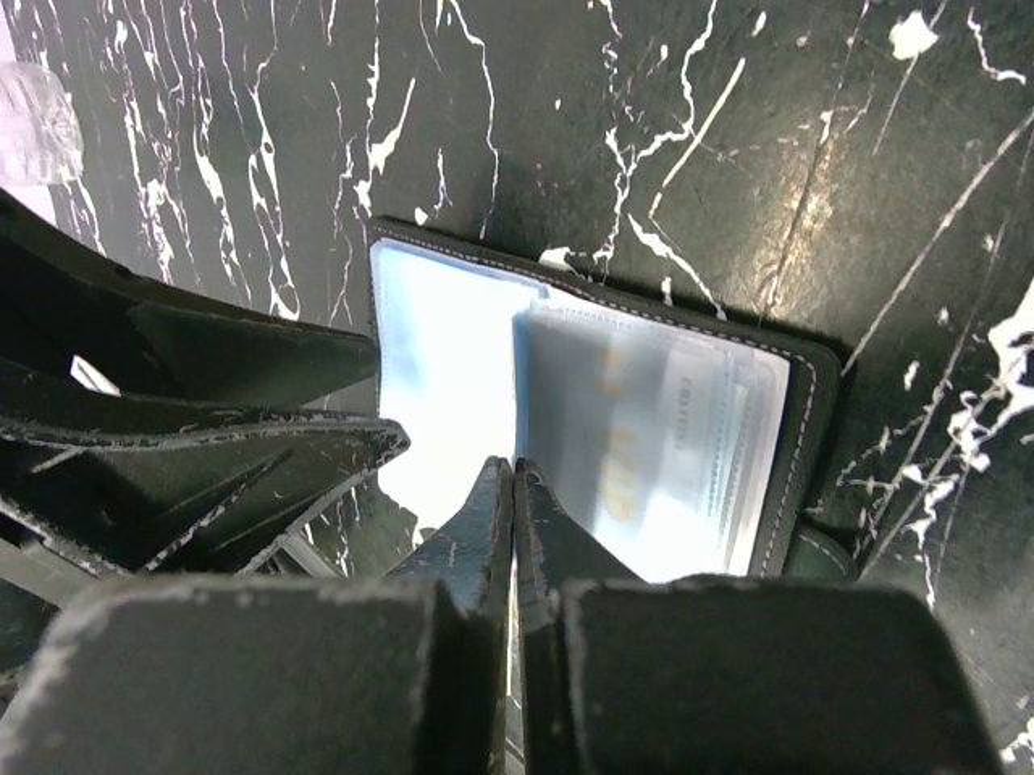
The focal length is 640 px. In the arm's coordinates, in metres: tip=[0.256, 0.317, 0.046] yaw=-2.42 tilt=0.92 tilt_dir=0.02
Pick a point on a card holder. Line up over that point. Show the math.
Card holder: pixel (487, 396)
Spot straight below the gripper: (593, 441)
Offset right in the image ≈ -0.040 m
Offset up in the image ≈ 0.005 m
Image right, in the arm's axes = (cos(yaw), sin(yaw)) = (cos(-2.42), sin(-2.42)) = (-0.751, -0.661)
Image up, in the arm's axes = (-sin(yaw), cos(yaw)) = (0.661, -0.751)
Move = offset right × image right + offset up × image up = -0.040 × (-0.751, -0.661) + 0.005 × (0.661, -0.751) = (0.033, 0.023) m
New position = tip + move = (0.256, 0.317) + (0.033, 0.023) = (0.289, 0.340) m
Distance to move = √(0.033² + 0.023²) = 0.040 m
Lined up already (within 0.02 m)? 0.040 ≥ 0.02, so no
